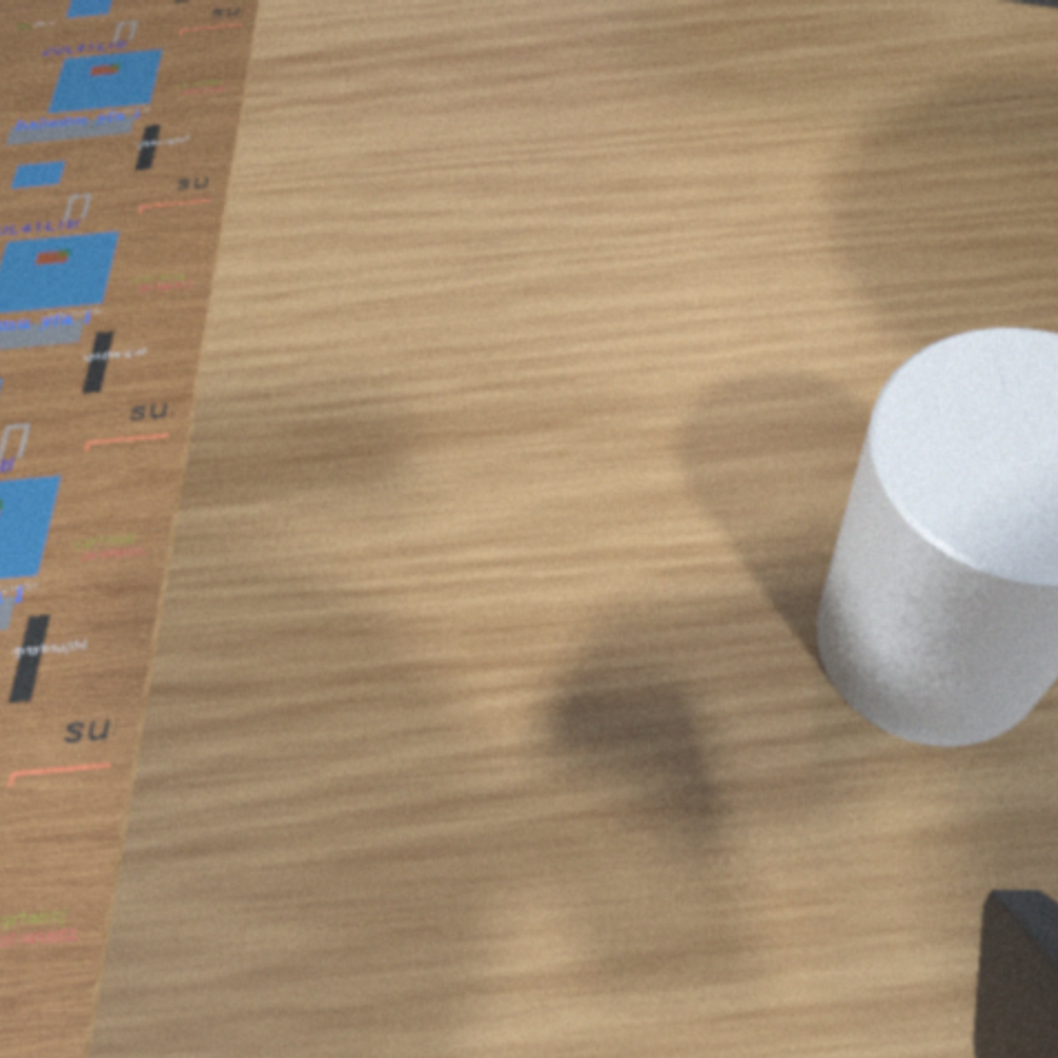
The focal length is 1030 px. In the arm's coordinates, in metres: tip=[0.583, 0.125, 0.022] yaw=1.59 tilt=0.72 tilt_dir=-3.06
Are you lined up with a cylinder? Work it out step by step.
Cylinder: at (994, 529)
Where the gripper would land, going straight down: (530, 1034)
Offset right in the picture ≈ 0.057 m
Offset up in the picture ≈ 0.047 m
Picture right, in the arm's axes = (cos(yaw), sin(yaw)) = (cos(1.59), sin(1.59)) = (-0.019, 1.000)
Picture up, in the arm's axes = (-sin(yaw), cos(yaw)) = (-1.000, -0.019)
Move = offset right × picture right + offset up × picture up = 0.057 × (-0.019, 1.000) + 0.047 × (-1.000, -0.019) = (-0.048, 0.056) m
New position = tip + move = (0.583, 0.125) + (-0.048, 0.056) = (0.535, 0.181) m
Distance to move = √((-0.048)² + 0.056²) = 0.074 m
Lined up (within 0.02 m)? 0.074 ≥ 0.02, so no
